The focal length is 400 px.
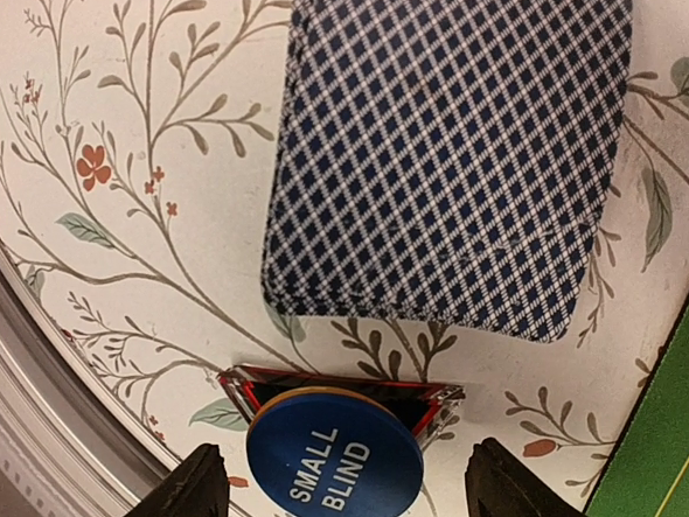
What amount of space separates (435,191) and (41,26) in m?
0.16

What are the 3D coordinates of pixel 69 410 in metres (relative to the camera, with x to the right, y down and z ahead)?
(-0.122, 0.067, 0.139)

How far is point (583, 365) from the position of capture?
3.72 inches

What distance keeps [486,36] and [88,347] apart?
0.16 meters

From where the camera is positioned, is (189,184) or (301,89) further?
(189,184)

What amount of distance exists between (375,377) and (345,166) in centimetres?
6.2

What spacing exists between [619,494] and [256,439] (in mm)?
123

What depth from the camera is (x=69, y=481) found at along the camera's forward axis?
0.15 meters

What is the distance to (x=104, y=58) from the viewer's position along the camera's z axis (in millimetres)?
101

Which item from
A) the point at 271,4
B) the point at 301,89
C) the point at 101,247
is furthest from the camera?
the point at 101,247

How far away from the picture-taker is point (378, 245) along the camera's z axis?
2.93 inches

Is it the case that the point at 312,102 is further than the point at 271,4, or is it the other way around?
the point at 271,4

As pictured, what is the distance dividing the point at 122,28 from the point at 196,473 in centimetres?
12.9

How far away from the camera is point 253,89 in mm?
95

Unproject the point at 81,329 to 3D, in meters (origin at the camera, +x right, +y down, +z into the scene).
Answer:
(-0.098, 0.027, 0.125)

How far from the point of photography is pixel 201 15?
0.306 ft

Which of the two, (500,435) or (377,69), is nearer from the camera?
(377,69)

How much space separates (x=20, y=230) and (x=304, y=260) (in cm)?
13.2

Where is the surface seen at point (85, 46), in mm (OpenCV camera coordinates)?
(-87, -72, 101)

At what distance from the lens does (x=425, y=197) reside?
0.237 ft

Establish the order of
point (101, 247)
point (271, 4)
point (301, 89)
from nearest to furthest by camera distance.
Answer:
point (301, 89) < point (271, 4) < point (101, 247)

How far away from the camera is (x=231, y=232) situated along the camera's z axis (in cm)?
10.5

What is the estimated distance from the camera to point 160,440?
0.13m
